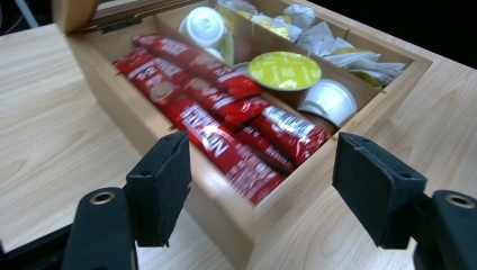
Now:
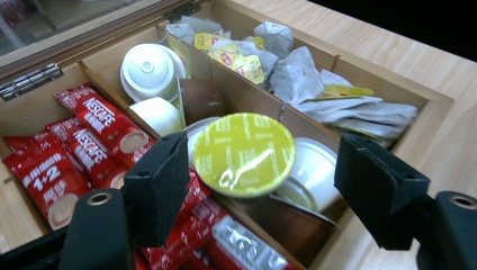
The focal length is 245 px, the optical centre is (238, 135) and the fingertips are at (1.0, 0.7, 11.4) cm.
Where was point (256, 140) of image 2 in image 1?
[293, 64]
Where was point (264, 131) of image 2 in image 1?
[298, 60]
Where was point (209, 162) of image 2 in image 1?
[261, 72]
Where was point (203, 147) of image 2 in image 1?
[255, 66]
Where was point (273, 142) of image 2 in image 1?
[305, 66]
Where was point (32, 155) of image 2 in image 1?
[133, 61]
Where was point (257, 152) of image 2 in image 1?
[293, 70]
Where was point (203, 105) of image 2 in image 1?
[245, 53]
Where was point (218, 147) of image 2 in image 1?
[267, 66]
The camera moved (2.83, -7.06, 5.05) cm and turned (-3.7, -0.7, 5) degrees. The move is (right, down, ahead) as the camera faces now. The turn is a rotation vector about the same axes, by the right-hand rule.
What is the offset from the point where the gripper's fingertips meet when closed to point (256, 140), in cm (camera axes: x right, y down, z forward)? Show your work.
In image 1: (293, 64)
Lens distortion: small
Corrected for the turn = (293, 64) rotated by (3.7, 0.7, -5) degrees = (290, 41)
Parallax in y = 41 − 140 = -99 px
Pixels from centre = 41 − 135 = -94 px
Depth = (focal length × move down − pixels from centre × move ahead) ÷ parallax = (245 × (-7.06) − (-94) × 5.05) ÷ (-99) = (-1729.7 − (-474.7)) ÷ (-99) = -1255 ÷ (-99) = 12.7 cm
Right of the camera = (x − centre x) × depth ÷ focal length = (256 − 238) × 12.7 ÷ 245 = 0.9 cm
Down from the camera = (y − centre y) × depth ÷ focal length = (140 − 135) × 12.7 ÷ 245 = 0.3 cm
Offset = (right, down, depth) − fingertips = (0.9, 0.3, 12.7) − (1.0, 0.7, 11.4) = (-0.1, -0.4, 1.3) cm
Between the fingers? maybe
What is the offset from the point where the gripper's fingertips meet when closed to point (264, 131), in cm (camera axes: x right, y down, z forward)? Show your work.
In image 1: (298, 60)
Lens distortion: small
Corrected for the turn = (298, 60) rotated by (3.7, 0.7, -5) degrees = (295, 37)
Parallax in y = 37 − 131 = -94 px
Pixels from centre = 37 − 135 = -98 px
Depth = (focal length × move down − pixels from centre × move ahead) ÷ parallax = (245 × (-7.06) − (-98) × 5.05) ÷ (-94) = (-1729.7 − (-494.9)) ÷ (-94) = -1234.8 ÷ (-94) = 13.1 cm
Right of the camera = (x − centre x) × depth ÷ focal length = (264 − 238) × 13.1 ÷ 245 = 1.4 cm
Down from the camera = (y − centre y) × depth ÷ focal length = (131 − 135) × 13.1 ÷ 245 = -0.2 cm
Offset = (right, down, depth) − fingertips = (1.4, -0.2, 13.1) − (1.0, 0.7, 11.4) = (0.4, -0.9, 1.7) cm
Between the fingers? no
